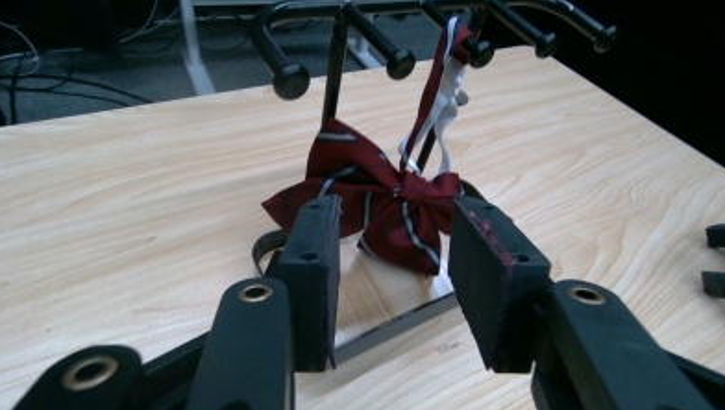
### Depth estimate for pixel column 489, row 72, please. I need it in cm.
57.1

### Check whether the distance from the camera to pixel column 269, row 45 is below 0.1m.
nope

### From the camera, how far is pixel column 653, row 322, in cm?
32.2

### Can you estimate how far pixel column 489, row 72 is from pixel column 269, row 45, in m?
0.492

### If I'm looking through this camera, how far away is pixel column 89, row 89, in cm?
143.7

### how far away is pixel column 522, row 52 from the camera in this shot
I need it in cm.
63.7

